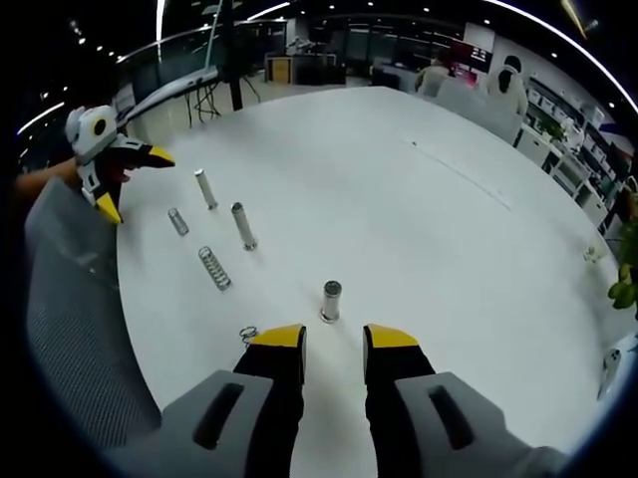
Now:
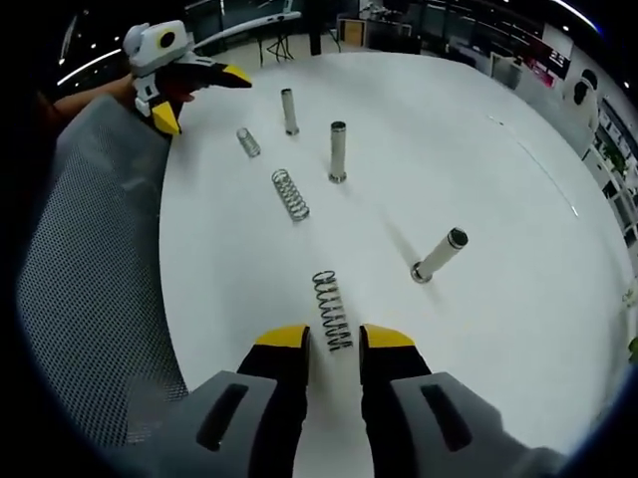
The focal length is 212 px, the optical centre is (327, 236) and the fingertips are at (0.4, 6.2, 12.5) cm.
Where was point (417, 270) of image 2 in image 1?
[323, 313]
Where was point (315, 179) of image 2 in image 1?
[233, 250]
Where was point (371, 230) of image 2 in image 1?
[281, 287]
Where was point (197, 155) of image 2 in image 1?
[140, 235]
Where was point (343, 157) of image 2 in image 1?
[249, 231]
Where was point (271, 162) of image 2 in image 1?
[198, 238]
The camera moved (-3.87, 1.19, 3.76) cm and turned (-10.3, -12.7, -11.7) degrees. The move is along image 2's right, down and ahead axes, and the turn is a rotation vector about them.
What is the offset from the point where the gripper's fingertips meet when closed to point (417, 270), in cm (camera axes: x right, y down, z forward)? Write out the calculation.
Same point in image 1: (323, 313)
Lens distortion: too large to triangulate
Estimated depth ≈ 13.9 cm
Right of the camera ≈ 6.3 cm
Down from the camera ≈ 2.4 cm
Offset = (right, down, depth) - fingertips = (6.3, 2.4, 13.9) - (0.4, 6.2, 12.5) = (5.9, -3.8, 1.4) cm
Would the fingertips close on that exact spot? no
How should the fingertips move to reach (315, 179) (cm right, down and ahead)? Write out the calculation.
Same point in image 1: (233, 250)
Lens distortion: too large to triangulate
Estimated depth ≈ 18.9 cm
Right of the camera = (x - centre x) · depth / focal length = (315 - 327) · 18.9 / 212 = -1.1 cm
Down from the camera = (y - centre y) · depth / focal length = (179 - 236) · 18.9 / 212 = -5.1 cm
Offset = (right, down, depth) - fingertips = (-1.1, -5.1, 18.9) - (0.4, 6.2, 12.5) = (-1.5, -11.3, 6.4) cm
Would the fingertips close on that exact spot? no
